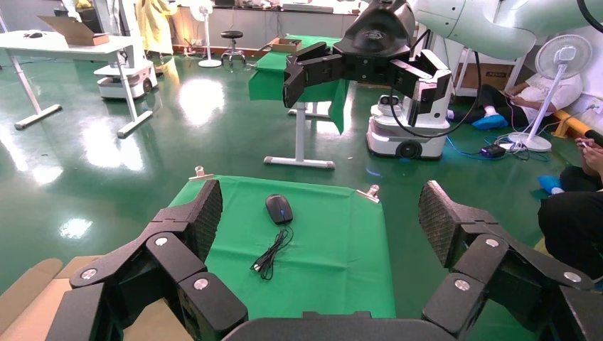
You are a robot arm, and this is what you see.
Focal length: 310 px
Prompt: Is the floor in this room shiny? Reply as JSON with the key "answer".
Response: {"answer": "yes"}

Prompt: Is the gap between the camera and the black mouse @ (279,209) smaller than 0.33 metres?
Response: Nope

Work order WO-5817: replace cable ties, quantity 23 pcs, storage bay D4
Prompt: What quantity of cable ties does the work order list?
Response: The work order lists 23 pcs of cable ties.

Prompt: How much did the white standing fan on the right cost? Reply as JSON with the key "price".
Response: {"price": "can't tell from the photo"}

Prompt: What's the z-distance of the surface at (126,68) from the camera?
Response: 3.39 metres

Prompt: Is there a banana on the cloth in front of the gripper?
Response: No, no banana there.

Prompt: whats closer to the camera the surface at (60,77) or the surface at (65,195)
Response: The surface at (65,195)

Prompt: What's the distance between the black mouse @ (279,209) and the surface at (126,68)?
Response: 3.44 metres

